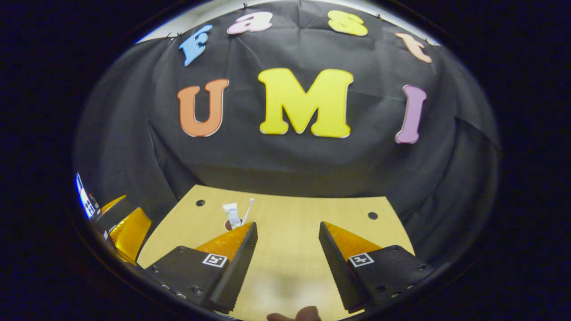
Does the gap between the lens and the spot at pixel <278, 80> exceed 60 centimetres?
No
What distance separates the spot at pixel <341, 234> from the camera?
The spot at pixel <341, 234> has a depth from the camera of 11.1 centimetres.
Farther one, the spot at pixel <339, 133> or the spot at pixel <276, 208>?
Of the spot at pixel <339, 133> and the spot at pixel <276, 208>, the more distant from the viewpoint is the spot at pixel <276, 208>.
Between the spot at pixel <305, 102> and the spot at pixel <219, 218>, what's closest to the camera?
Of the spot at pixel <305, 102> and the spot at pixel <219, 218>, the shallower in depth is the spot at pixel <305, 102>.
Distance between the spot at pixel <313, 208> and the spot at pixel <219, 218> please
As the crow flies, the spot at pixel <313, 208> to the spot at pixel <219, 218> is 45.3 centimetres.
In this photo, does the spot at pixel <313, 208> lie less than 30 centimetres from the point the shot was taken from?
No
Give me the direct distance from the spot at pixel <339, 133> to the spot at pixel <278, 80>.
The actual distance between the spot at pixel <339, 133> and the spot at pixel <278, 80> is close to 31.7 centimetres.
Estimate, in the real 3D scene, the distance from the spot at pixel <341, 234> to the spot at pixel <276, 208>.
The spot at pixel <341, 234> and the spot at pixel <276, 208> sit about 58.0 centimetres from each other.
